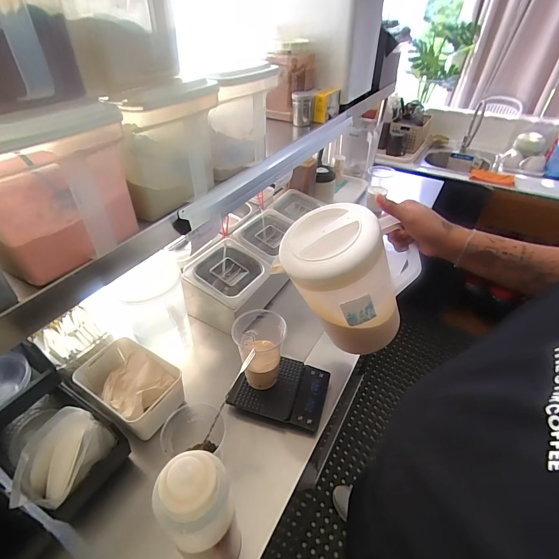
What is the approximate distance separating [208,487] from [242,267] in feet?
1.82

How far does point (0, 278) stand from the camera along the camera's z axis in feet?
1.12

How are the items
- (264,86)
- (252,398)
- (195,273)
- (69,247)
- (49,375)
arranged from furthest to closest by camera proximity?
(195,273), (252,398), (264,86), (49,375), (69,247)

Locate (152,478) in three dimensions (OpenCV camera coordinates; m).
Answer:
(-0.236, 0.369, 0.618)

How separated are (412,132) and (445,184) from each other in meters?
0.48

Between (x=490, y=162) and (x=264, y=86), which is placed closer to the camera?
(x=264, y=86)

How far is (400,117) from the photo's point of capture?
5.654 feet

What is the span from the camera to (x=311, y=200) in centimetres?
108.2

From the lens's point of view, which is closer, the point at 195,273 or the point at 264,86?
the point at 264,86

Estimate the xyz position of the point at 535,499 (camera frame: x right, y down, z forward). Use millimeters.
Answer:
(153, 132, 199)

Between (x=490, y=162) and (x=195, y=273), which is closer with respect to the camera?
(x=195, y=273)

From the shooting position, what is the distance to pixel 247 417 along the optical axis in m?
0.65

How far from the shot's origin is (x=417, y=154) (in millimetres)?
1696

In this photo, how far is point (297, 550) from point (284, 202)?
118.2 cm

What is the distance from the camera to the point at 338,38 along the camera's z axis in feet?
3.03

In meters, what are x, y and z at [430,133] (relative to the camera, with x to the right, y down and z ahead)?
(0.777, -0.749, 1.707)

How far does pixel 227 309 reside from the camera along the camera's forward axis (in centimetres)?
74.7

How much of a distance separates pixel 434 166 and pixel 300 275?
1.45 m

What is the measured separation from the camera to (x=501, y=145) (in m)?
1.63

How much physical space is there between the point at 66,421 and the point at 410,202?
0.60m

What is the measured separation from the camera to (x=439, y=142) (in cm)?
172.1

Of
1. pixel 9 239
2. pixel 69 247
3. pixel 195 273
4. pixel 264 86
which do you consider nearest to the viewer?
pixel 9 239

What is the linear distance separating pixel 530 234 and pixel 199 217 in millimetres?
1449
